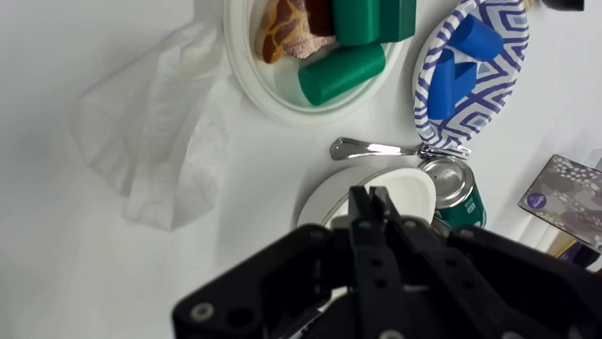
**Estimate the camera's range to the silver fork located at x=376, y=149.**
0.348 m

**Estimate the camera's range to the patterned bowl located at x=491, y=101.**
0.364 m

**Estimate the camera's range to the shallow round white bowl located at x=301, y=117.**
0.268 m

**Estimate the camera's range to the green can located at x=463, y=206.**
0.402 m

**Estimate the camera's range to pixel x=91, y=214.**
0.224 m

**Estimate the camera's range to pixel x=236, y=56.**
0.214 m

